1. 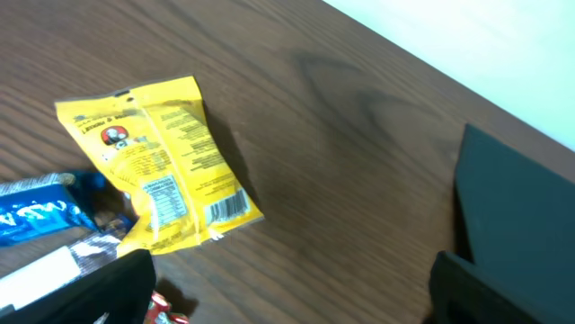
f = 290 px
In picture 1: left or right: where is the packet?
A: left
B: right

A

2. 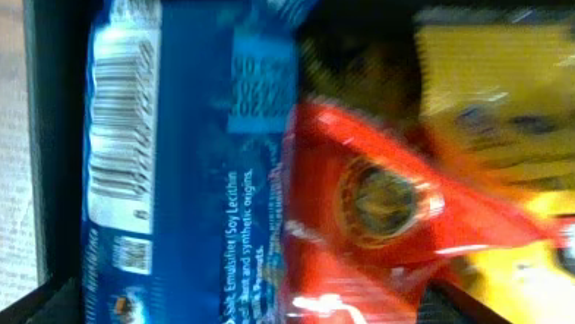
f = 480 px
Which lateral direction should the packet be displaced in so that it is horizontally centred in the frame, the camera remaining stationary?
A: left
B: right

B

